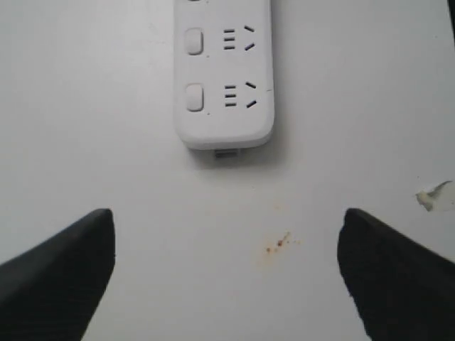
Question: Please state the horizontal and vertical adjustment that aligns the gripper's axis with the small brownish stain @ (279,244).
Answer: 3.6 cm to the right / 7.8 cm down

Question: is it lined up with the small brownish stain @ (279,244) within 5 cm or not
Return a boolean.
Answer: false

